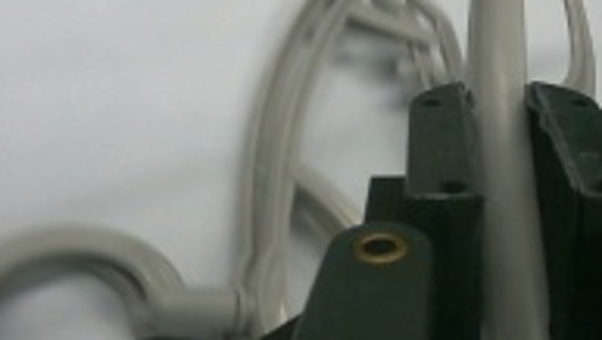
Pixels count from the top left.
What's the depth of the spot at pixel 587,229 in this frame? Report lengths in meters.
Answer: 0.073 meters.
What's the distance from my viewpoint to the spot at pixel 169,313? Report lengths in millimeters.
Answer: 234 millimeters.
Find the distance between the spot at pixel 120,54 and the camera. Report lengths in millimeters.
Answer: 304 millimeters.
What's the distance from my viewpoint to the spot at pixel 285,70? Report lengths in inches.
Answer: 12.5 inches.
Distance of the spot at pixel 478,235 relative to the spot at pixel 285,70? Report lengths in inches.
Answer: 9.8 inches.
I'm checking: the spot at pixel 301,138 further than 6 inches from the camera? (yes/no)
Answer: Yes.
